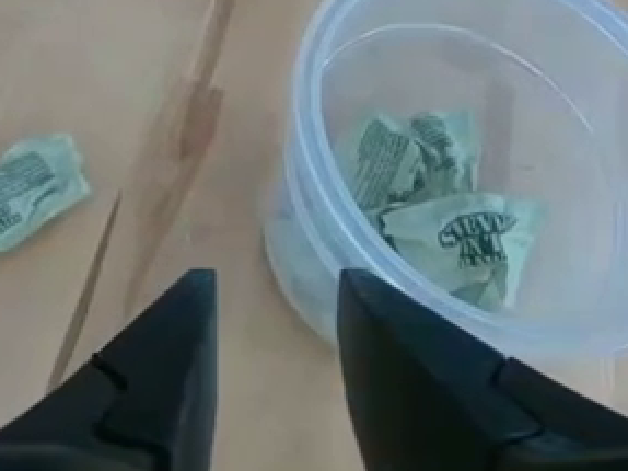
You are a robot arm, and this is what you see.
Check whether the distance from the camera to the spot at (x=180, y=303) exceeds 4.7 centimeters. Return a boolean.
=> true
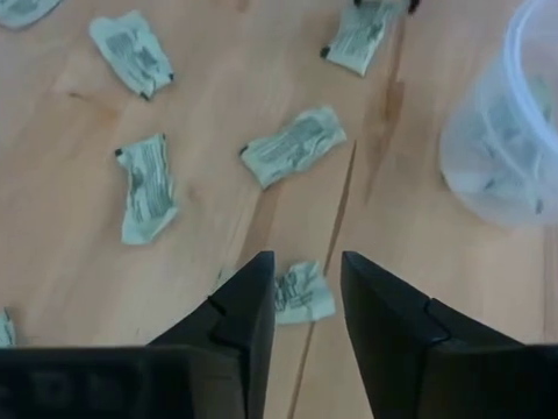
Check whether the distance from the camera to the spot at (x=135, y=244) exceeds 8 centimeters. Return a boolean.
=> true
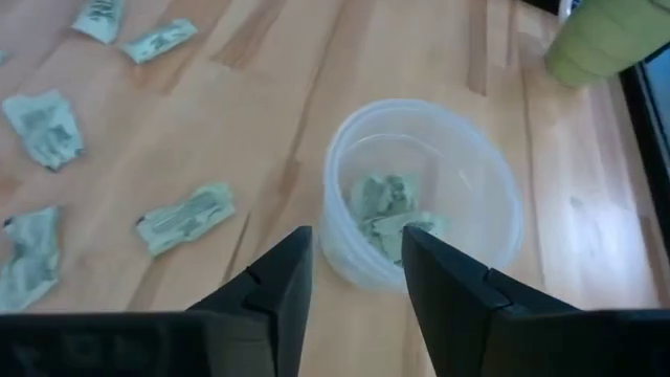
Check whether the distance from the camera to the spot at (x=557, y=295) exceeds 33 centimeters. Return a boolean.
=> false
